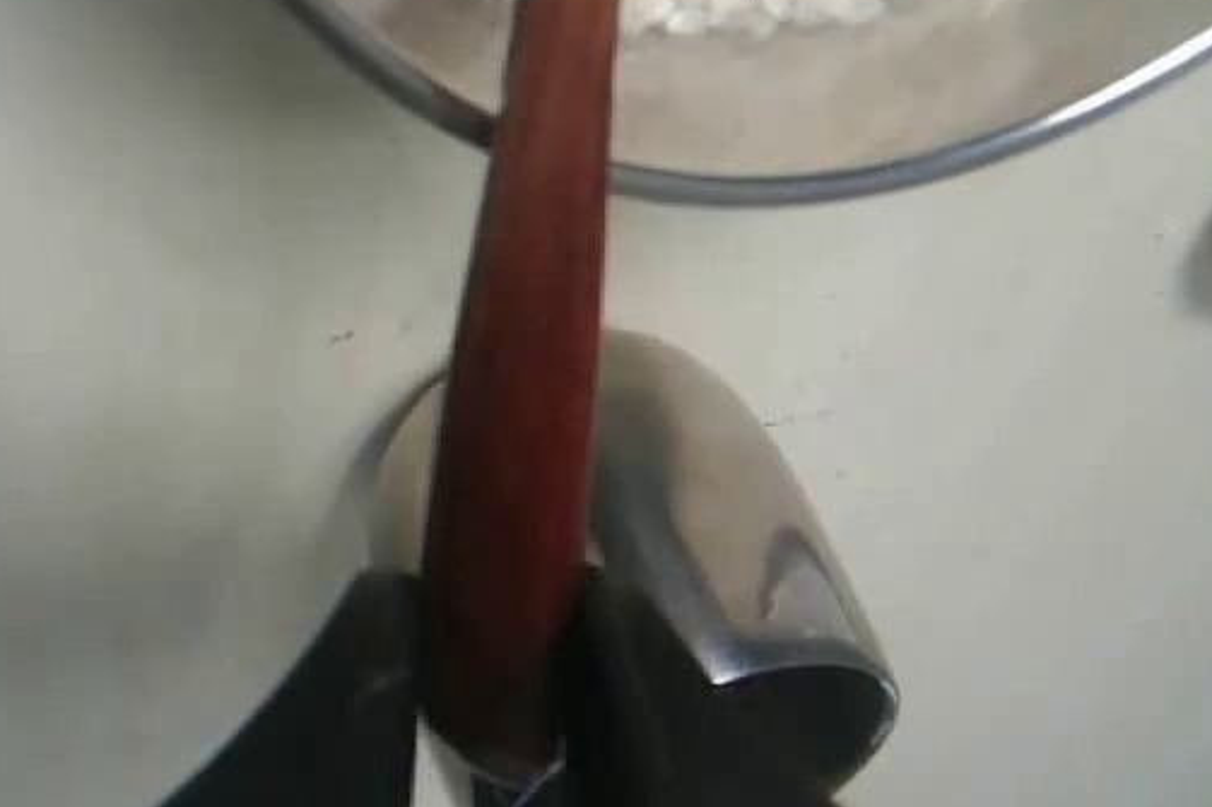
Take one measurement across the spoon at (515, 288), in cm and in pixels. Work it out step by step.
True size ≈ 1.2 cm
Opposite edges: (465, 283), (600, 297)
Size in the image = √((600 − 465)² + (297 − 283)²) = 136 px
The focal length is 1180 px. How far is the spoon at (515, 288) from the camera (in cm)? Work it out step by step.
Distance from the camera = focal length × true size / size in the image = 1180 × 1.2 / 136 = 10.4 cm
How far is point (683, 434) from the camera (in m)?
0.186
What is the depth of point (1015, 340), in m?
0.266
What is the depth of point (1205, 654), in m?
0.460
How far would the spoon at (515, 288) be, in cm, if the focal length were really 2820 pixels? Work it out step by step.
Distance from the camera = focal length × true size / size in the image = 2820 × 1.2 / 136 = 24.9 cm
